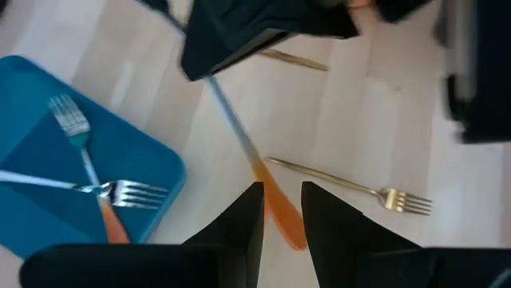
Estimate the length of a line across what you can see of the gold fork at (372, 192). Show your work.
Actual span ≈ 19.6 cm
Edge pixels: (267, 157), (429, 211)
Apparent span = √((429 - 267)² + (211 - 157)²) = 171 px
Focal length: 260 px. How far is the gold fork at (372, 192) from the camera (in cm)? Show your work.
Distance from the camera = focal length · actual span / apparent span = 260 · 19.6 / 171 = 29.8 cm
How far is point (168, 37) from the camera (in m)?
0.304
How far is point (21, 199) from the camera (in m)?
0.252
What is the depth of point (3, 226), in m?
0.210
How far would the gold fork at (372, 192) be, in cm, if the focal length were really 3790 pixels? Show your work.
Distance from the camera = focal length · actual span / apparent span = 3790 · 19.6 / 171 = 434.4 cm
